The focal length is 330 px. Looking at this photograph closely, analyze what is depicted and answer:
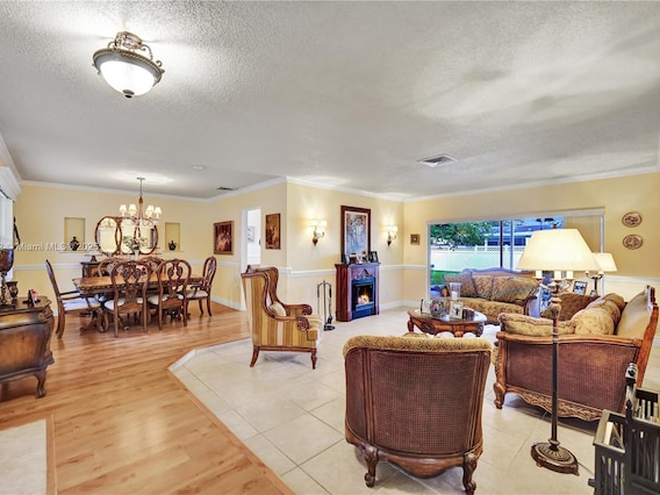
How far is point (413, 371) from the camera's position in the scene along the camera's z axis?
1.73 meters

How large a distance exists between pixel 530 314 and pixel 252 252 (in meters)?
5.75

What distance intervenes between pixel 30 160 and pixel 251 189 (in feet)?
10.3

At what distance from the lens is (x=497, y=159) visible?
423 centimetres

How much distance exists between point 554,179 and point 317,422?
522 cm

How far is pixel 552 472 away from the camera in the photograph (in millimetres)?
2037

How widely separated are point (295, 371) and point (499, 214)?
4.68 m

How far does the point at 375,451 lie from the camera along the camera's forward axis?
186 cm

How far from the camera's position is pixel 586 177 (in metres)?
5.10

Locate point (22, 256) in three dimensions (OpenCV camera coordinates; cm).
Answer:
(-542, 15, 566)

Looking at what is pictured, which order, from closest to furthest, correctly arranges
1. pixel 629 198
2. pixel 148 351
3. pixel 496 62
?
1. pixel 496 62
2. pixel 148 351
3. pixel 629 198

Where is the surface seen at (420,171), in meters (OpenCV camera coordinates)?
(1.31, -1.11, 4.86)

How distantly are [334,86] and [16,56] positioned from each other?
195 cm

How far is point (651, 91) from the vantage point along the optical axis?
2462 millimetres

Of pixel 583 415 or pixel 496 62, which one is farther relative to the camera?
pixel 583 415

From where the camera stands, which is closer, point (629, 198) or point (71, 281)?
point (629, 198)

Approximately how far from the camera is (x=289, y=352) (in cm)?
388

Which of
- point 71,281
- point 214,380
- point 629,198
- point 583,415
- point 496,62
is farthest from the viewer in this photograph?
point 71,281

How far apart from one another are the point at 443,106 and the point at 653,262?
14.0ft

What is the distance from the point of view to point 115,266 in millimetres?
4510

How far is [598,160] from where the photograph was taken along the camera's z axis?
14.1ft

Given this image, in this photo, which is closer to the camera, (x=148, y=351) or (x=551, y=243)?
(x=551, y=243)

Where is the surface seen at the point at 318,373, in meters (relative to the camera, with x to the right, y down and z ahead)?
(-0.12, 1.34, 3.50)
